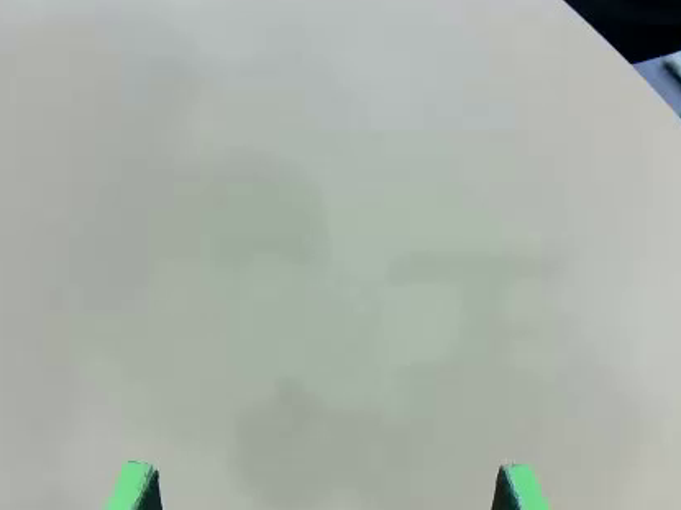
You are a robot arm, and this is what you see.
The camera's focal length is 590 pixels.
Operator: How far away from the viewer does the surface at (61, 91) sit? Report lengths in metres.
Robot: The surface at (61, 91) sits about 0.262 metres away.
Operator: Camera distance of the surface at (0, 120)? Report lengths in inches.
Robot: I'd say 9.9 inches.
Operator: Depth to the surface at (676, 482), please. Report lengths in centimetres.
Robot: Somewhere near 29.1 centimetres.
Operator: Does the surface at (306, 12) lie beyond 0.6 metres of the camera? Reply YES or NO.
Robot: NO.
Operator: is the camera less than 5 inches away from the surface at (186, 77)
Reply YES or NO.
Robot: NO.
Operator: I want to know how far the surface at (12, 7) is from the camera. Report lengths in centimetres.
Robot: It's about 26.6 centimetres away.
